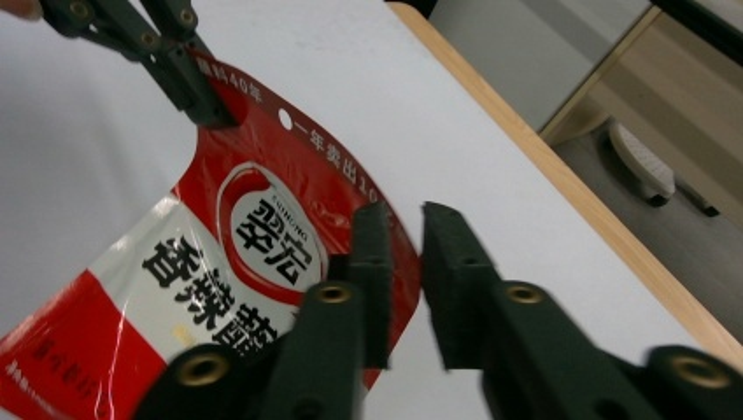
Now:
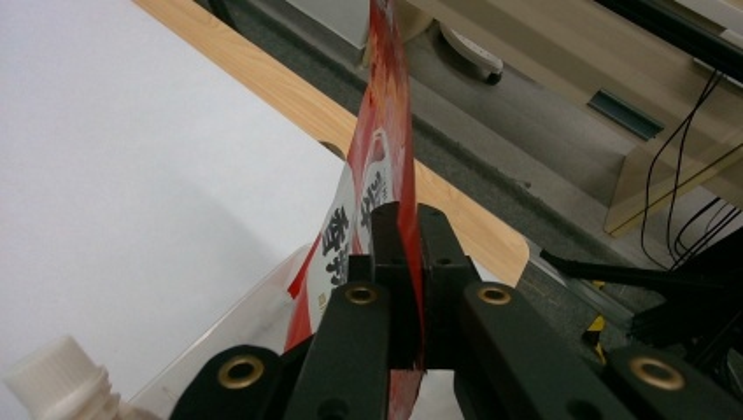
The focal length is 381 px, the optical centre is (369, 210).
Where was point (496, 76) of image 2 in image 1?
[663, 198]
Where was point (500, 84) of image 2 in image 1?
[664, 209]
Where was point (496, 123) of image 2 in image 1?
[656, 251]
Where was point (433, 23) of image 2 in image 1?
[604, 123]
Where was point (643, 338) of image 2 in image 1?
out of view
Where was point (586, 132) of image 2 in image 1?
out of view
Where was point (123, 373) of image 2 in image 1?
out of view
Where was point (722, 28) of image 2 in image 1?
out of view
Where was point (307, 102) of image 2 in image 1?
[618, 238]
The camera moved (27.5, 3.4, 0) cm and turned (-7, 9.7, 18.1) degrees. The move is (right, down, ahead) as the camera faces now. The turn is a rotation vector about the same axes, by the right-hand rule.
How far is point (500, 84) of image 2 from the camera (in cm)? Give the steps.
In image 1: (664, 209)
Lens distortion: small
Without the rotation = (664, 209) rotated by (7, -9.7, -18.1) degrees = (558, 91)
Parallax in x = 558 - 500 = 58 px
Pixels from centre = 558 - 369 = 189 px
Depth = (focal length * move right - pixels from centre * move ahead) / parallax = (381 * 27.5 - 189 * 0) / 58 = (10477.5 - 0) / 58 = 10477.5 / 58 = 180.6 cm
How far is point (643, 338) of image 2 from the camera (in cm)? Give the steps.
In image 1: out of view, so can't triangulate
Estimated depth ≈ 114.2 cm
